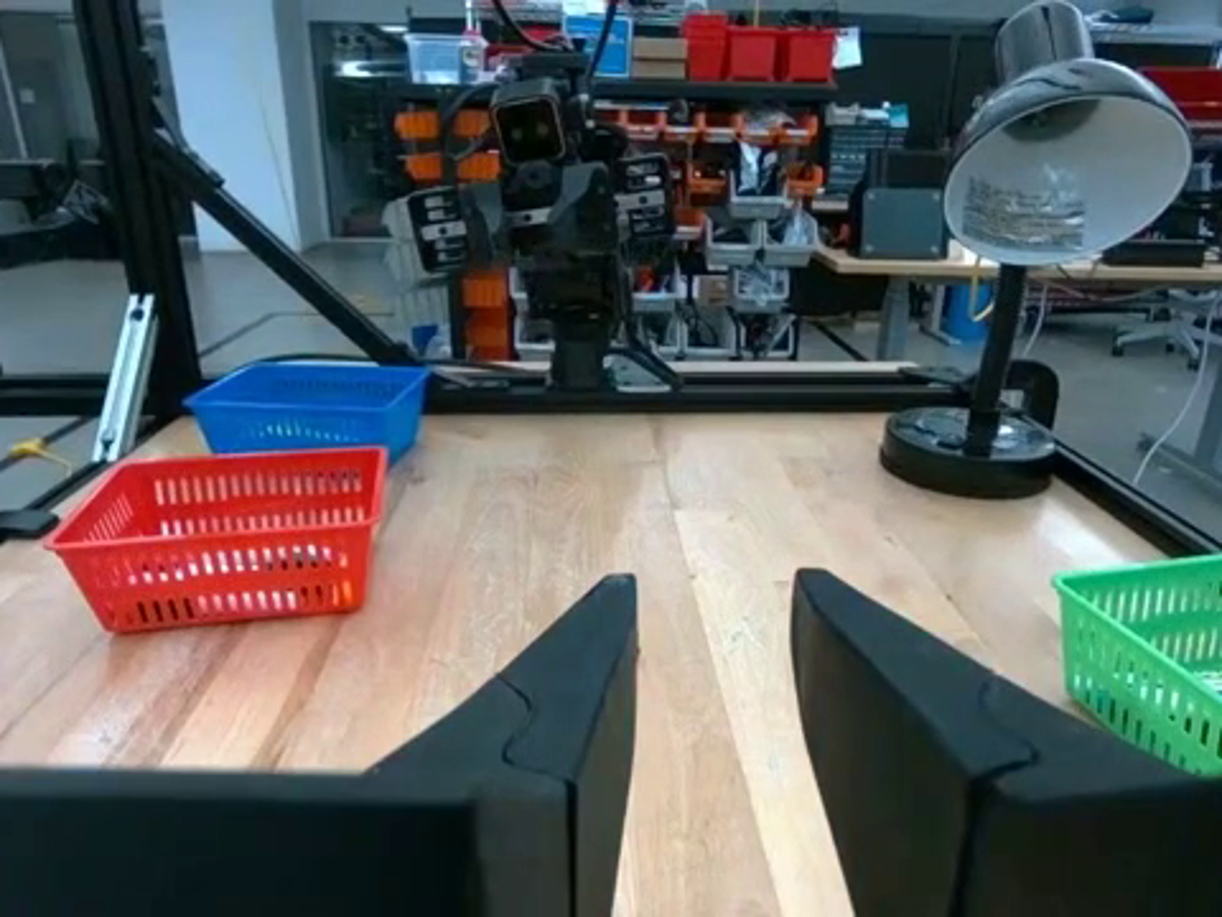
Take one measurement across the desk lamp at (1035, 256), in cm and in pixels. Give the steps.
Actual size ≈ 28.5 cm
Edge pixels: (946, 491), (1109, 62)
Size in pixels = sqrt((1109 - 946)^2 + (491 - 62)^2) = 459 px
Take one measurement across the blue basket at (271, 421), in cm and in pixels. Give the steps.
Actual size ≈ 16.0 cm
Edge pixels: (186, 406), (418, 416)
Size in pixels = sqrt((418 - 186)^2 + (416 - 406)^2) = 232 px
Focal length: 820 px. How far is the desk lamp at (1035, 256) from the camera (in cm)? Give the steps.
Depth = focal length * actual size / size in pixels = 820 * 28.5 / 459 = 50.9 cm
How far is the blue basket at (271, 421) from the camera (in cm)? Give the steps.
Depth = focal length * actual size / size in pixels = 820 * 16.0 / 232 = 56.6 cm
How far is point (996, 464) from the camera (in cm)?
58.4
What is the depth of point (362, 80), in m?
4.75
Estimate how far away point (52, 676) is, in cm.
38.0
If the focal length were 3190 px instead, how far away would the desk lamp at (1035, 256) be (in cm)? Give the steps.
Depth = focal length * actual size / size in pixels = 3190 * 28.5 / 459 = 198.1 cm
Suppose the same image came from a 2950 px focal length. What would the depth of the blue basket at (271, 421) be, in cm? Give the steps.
Depth = focal length * actual size / size in pixels = 2950 * 16.0 / 232 = 203.4 cm
